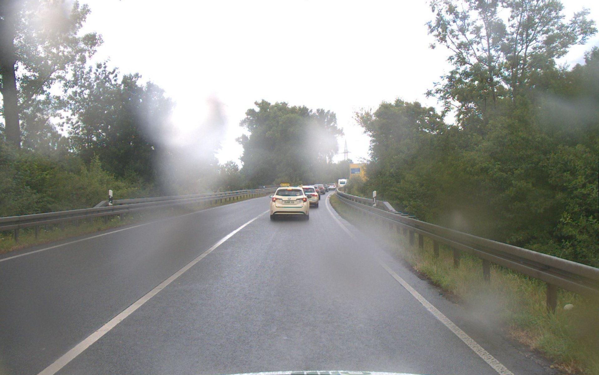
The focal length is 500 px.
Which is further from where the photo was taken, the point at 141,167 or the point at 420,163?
the point at 141,167

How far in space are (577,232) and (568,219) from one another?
0.22 m

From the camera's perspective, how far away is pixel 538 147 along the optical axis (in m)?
10.4

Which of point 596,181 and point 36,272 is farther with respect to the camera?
point 36,272

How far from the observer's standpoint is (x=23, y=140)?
1244 inches

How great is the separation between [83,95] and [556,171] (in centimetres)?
3112

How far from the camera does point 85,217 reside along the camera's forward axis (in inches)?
651

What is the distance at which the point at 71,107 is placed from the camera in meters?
33.9

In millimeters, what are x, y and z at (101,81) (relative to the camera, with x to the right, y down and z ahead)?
(-13372, -6462, 33225)

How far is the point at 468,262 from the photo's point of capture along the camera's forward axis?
9101 millimetres

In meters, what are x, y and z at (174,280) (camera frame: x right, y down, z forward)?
(-2.10, 1.48, 8.15)

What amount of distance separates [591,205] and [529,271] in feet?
8.74

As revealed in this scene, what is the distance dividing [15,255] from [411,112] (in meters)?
27.9

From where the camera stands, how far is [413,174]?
2086 centimetres

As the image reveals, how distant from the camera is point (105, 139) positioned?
1328 inches

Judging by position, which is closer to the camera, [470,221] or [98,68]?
[470,221]

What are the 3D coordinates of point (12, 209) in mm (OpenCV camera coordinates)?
(-8440, 700, 14576)

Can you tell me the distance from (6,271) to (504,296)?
829 cm

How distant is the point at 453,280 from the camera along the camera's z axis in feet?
24.6

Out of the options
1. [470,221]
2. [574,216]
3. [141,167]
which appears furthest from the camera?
[141,167]

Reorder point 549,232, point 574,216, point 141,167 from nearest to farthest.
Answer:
point 574,216 < point 549,232 < point 141,167

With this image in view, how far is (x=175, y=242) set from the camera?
13.8 meters

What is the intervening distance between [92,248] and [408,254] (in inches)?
290
